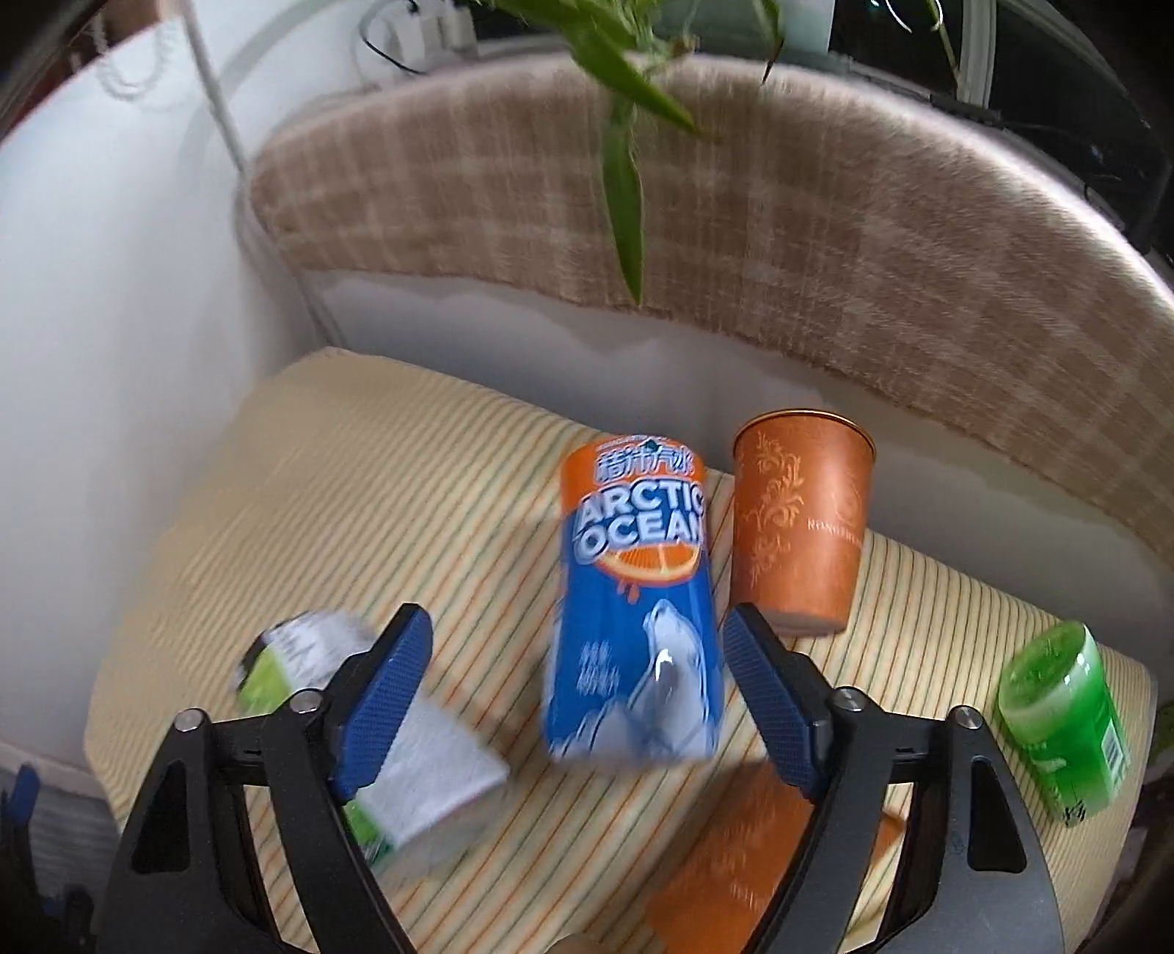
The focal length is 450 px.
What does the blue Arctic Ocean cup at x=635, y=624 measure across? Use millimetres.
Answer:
54
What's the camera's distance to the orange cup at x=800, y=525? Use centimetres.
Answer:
15.8
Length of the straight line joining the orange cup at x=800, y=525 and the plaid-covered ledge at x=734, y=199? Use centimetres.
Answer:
13.2
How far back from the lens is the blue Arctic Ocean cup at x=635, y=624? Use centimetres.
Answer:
13.9
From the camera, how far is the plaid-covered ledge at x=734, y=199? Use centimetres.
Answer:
14.7
